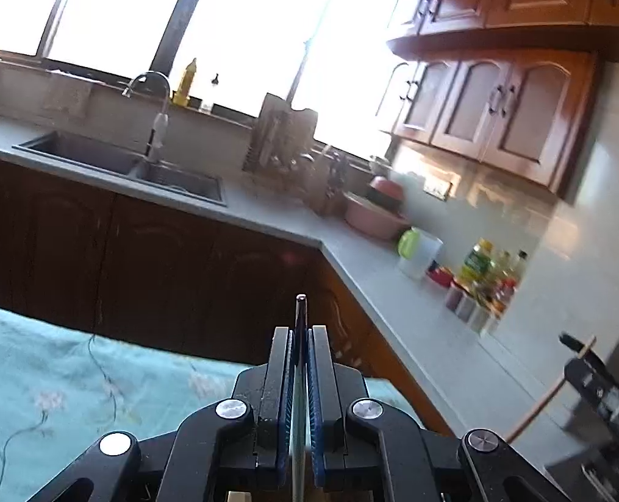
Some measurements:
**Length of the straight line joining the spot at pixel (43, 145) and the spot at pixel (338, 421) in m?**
Estimated: 1.52 m.

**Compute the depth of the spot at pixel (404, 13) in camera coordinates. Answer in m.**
Close to 1.46 m.

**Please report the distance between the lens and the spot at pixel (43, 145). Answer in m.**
Somewhere near 1.13 m.

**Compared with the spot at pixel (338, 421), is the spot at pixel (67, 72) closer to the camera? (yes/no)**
No.

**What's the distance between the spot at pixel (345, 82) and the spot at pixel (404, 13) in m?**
Approximately 0.52 m.

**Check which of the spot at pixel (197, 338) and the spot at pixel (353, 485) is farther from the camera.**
Probably the spot at pixel (197, 338).

